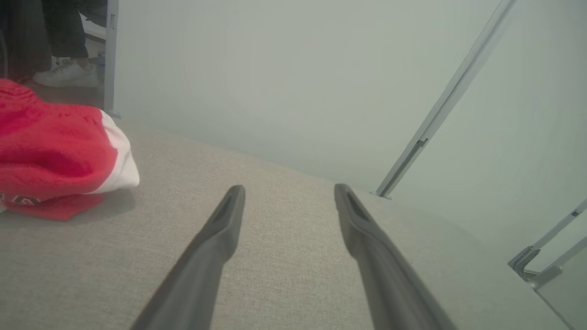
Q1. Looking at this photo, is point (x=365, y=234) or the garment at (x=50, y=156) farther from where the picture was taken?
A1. garment at (x=50, y=156)

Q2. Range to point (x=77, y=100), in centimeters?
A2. 118.6

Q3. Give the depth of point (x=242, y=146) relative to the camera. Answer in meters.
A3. 0.737

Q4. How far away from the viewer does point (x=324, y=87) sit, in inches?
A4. 26.1

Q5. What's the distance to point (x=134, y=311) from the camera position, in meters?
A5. 0.167

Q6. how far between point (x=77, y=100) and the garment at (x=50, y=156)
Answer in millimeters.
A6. 1458

